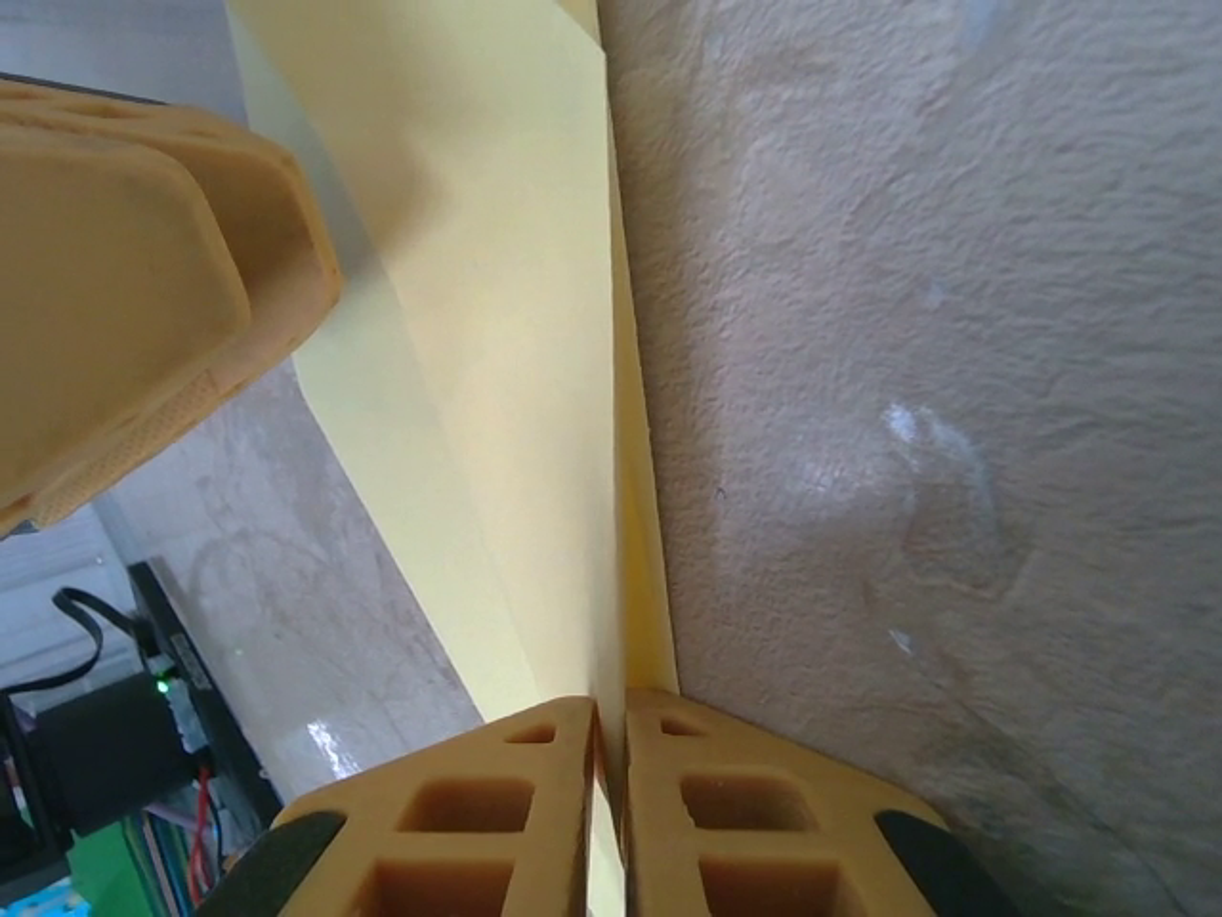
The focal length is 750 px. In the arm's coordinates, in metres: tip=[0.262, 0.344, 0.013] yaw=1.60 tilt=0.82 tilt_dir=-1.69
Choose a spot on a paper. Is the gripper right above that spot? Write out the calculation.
Paper: at (497, 344)
Spot straight below the gripper: (629, 714)
Error right in the image ≈ -0.019 m
Error up in the image ≈ 0.046 m
Image right, in the arm's axes = (cos(yaw), sin(yaw)) = (cos(1.60), sin(1.60)) = (-0.029, 1.000)
Image up, in the arm's axes = (-sin(yaw), cos(yaw)) = (-1.000, -0.029)
Move = error right × image right + error up × image up = -0.019 × (-0.029, 1.000) + 0.046 × (-1.000, -0.029) = (-0.045, -0.020) m
Goal = tip + move = (0.262, 0.344) + (-0.045, -0.020) = (0.217, 0.324) m
Length of the move = √((-0.045)² + (-0.020)²) = 0.049 m
Lined up (within 0.02 m)? 0.049 ≥ 0.02, so no
